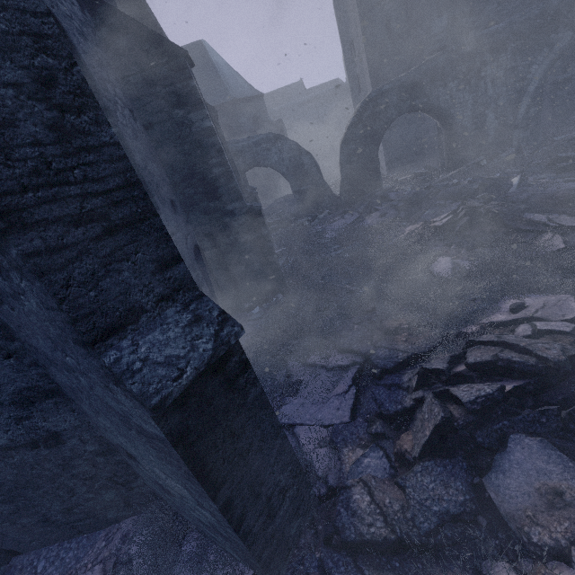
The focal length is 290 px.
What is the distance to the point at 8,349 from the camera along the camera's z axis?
2.24 meters

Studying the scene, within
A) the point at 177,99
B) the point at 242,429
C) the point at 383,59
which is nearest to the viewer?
the point at 242,429

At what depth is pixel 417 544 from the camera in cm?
185

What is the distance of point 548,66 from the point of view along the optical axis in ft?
33.3

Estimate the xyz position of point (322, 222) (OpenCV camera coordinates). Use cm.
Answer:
(134, -246, 1084)

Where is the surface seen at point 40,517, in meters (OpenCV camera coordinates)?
(-2.58, 2.40, 3.01)

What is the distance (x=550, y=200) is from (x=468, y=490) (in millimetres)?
6693

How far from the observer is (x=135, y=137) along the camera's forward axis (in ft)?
15.5

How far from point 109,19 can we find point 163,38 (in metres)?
0.84

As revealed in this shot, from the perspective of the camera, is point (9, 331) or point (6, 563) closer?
point (9, 331)

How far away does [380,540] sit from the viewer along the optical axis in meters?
1.92

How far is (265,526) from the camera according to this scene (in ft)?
6.15

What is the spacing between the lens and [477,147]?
36.4 feet

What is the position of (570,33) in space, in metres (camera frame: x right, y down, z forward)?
(9.64, -8.66, 9.80)

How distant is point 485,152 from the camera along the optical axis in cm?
1119

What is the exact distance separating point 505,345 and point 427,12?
56.8 ft

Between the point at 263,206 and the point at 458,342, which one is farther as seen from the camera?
the point at 263,206

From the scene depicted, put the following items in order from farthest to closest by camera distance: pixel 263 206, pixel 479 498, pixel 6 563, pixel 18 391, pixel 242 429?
pixel 263 206 > pixel 6 563 > pixel 18 391 > pixel 479 498 > pixel 242 429

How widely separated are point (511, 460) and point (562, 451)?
12.4 inches

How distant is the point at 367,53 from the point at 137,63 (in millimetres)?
14626

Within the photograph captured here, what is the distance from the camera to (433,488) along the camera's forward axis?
2113 millimetres

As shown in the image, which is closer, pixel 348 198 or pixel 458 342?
pixel 458 342

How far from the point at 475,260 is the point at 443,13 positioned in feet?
46.6
